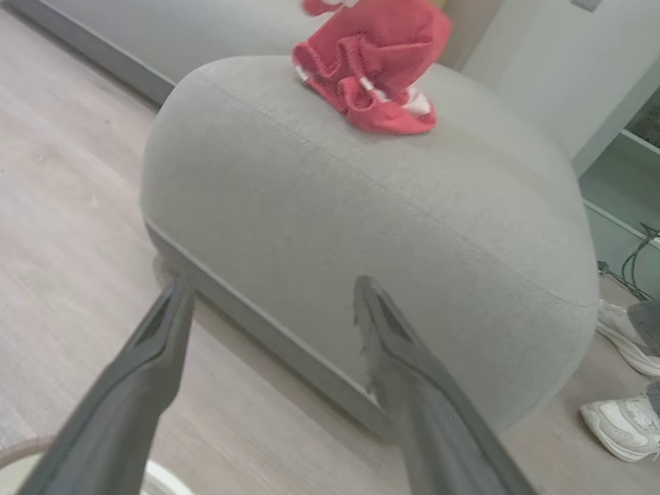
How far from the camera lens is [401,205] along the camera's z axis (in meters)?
0.423

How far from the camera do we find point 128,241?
673 mm

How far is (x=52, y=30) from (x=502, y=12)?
1680 mm

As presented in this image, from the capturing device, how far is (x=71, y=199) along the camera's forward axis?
0.688 metres

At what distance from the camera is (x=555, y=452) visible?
0.763m

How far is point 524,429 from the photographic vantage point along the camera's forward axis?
30.36 inches

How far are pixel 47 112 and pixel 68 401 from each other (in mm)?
733

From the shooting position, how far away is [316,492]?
0.508 metres

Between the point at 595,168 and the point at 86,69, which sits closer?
the point at 86,69

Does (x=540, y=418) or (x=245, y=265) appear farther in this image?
(x=540, y=418)

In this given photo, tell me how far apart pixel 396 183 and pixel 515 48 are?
164.4cm

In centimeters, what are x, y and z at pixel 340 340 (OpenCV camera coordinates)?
(1.1, 11.2, 49.2)

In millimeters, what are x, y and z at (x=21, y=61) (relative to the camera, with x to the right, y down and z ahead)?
(-836, -506, 977)

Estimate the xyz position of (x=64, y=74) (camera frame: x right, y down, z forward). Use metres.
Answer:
(-0.737, -0.483, 1.024)

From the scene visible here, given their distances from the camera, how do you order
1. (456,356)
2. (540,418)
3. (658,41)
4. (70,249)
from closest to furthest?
(456,356), (70,249), (540,418), (658,41)

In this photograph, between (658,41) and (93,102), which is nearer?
(93,102)

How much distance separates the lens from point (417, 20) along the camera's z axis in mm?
425

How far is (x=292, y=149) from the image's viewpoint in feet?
1.467

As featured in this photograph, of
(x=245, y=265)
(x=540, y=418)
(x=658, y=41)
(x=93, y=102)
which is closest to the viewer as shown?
(x=245, y=265)

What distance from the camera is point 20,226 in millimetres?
594

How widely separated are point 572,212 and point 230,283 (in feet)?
1.464

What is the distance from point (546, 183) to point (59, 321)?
2.238 ft

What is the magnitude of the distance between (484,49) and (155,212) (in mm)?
1710
